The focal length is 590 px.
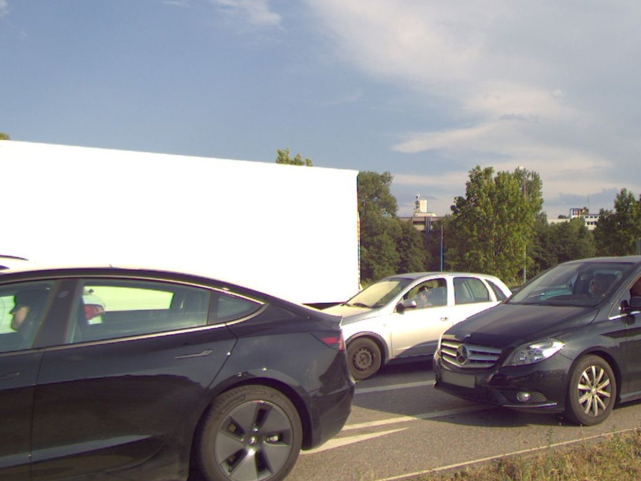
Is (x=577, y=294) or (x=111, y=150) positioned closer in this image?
(x=577, y=294)

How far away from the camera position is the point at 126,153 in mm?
10338

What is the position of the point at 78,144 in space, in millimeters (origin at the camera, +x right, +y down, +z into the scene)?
(-3754, -1456, 10048)

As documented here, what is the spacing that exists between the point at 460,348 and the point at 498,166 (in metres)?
38.0

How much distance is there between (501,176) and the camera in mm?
40389

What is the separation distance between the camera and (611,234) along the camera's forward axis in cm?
4520

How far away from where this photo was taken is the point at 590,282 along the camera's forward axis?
6.80 meters

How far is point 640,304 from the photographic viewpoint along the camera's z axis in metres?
5.32

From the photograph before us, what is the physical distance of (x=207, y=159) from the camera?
10788mm

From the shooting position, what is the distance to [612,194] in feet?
156

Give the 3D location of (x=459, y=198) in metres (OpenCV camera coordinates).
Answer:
(9.98, -2.90, 41.37)

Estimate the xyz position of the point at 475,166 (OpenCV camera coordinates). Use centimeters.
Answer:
(1119, -514, 4157)

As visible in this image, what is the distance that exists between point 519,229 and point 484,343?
3669 cm

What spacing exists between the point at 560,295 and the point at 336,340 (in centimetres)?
402

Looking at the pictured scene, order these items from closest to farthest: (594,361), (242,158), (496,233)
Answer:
(594,361), (242,158), (496,233)

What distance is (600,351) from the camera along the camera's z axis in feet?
17.7

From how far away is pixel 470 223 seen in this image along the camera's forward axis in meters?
43.3

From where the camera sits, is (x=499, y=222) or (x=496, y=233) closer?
(x=499, y=222)

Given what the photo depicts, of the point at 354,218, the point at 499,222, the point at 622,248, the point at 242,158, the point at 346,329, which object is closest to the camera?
the point at 346,329

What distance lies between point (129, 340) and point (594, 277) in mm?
5086

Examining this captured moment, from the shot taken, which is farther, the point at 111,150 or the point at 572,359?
the point at 111,150

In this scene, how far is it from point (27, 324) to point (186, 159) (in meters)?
7.16

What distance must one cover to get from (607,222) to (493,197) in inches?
495
